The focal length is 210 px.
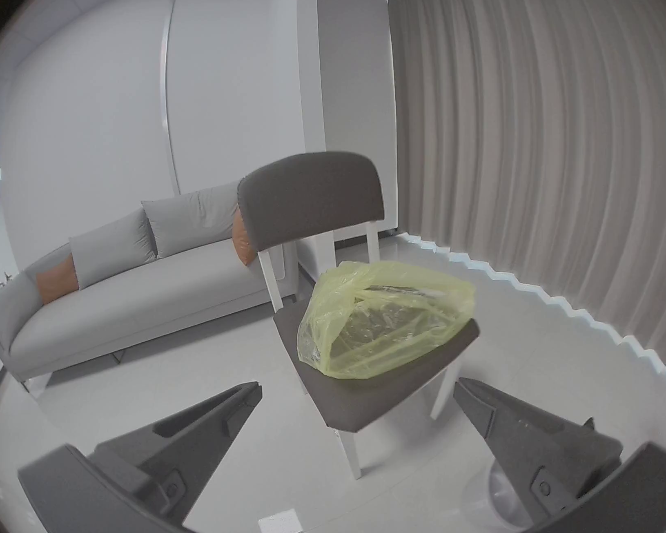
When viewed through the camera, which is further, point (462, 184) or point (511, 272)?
point (462, 184)

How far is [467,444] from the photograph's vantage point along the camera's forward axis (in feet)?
1.488

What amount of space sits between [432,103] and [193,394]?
255.5 cm

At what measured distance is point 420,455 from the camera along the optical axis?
469 millimetres

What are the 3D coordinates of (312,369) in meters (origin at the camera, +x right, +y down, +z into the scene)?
(-0.038, 0.182, 0.351)

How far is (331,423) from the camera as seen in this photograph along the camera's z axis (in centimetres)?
27.2

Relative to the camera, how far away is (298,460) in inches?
19.96

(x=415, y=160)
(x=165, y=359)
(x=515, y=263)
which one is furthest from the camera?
(x=415, y=160)

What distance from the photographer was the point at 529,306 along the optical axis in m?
0.969

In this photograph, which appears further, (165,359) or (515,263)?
(515,263)

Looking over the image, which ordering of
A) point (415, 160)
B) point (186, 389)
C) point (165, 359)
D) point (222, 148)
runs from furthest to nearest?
point (415, 160) → point (222, 148) → point (165, 359) → point (186, 389)

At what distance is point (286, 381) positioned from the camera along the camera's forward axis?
2.654 feet

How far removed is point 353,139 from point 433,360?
6.491 ft

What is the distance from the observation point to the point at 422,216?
1.912m

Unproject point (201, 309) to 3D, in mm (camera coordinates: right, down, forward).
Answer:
(-692, 215, 1004)

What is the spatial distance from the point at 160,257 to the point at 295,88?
1323mm

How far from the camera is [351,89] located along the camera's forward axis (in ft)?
5.248

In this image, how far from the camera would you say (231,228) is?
4.417 feet

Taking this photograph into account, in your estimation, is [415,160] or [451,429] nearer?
[451,429]

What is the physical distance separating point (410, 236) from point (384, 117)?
1274mm

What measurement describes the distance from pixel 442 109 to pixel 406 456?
2200 mm

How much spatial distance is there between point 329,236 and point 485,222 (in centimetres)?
120.4

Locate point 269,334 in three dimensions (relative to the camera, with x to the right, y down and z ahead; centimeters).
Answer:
(-34.7, 36.2, 109.3)
